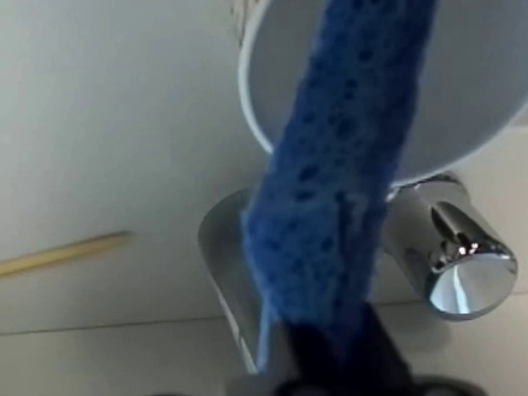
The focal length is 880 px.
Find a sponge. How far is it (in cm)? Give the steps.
Pixel: (315, 211)
Endpoints: (286, 125), (399, 152)
Size in the image = sqrt((399 - 286)^2 + (152 - 125)^2) = 116 px
True size ≈ 2.1 cm
Depth = focal length * true size / size in the image = 880 * 2.1 / 116 = 15.9 cm
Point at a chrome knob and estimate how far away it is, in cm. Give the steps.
Pixel: (444, 243)
Endpoints: (408, 277), (484, 220)
Size in the image = sqrt((484 - 408)^2 + (277 - 220)^2) = 95 px
True size ≈ 3.9 cm
Depth = focal length * true size / size in the image = 880 * 3.9 / 95 = 36.1 cm
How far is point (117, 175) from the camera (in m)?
0.365
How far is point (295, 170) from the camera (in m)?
0.161
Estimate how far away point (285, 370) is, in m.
0.141
